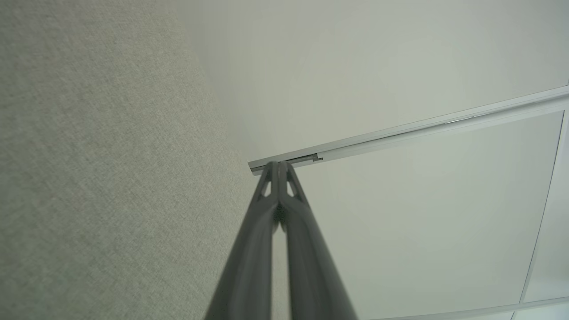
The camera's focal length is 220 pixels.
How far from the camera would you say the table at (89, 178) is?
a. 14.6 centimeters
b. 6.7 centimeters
a
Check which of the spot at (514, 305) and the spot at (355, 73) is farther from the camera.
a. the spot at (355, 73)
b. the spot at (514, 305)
b
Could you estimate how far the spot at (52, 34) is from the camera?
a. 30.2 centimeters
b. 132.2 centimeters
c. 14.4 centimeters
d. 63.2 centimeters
c
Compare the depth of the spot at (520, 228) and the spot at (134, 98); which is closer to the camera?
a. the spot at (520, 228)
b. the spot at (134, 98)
b
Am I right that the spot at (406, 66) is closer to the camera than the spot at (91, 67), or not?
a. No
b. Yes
a
